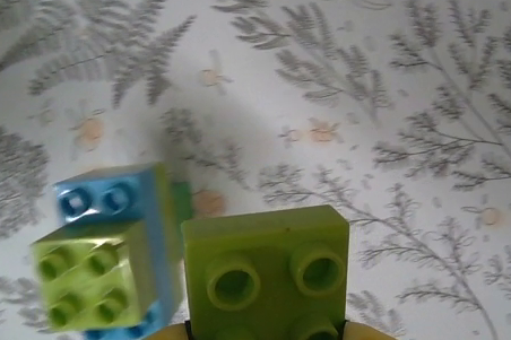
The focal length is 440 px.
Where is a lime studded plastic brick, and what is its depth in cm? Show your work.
Location: (93, 267)
Endpoints: (40, 281), (153, 271)
Apparent size = √((153 - 40)² + (281 - 271)²) = 113 px
Real size ≈ 3.6 cm
Distance = focal length · real size / apparent size = 440 · 3.6 / 113 = 14.0 cm
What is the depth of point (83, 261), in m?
0.141
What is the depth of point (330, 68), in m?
0.218
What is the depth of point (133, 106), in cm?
22.8
